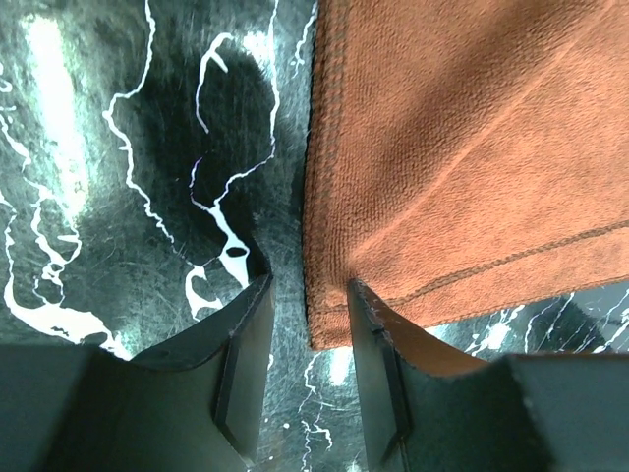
Prompt: Figure out whether the rust-brown towel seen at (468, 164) lies left or right of the hand.
Response: That's right.

Prompt: Along the approach direction, how far is the rust-brown towel past the fingertips?
Response: 36 millimetres along the approach axis.

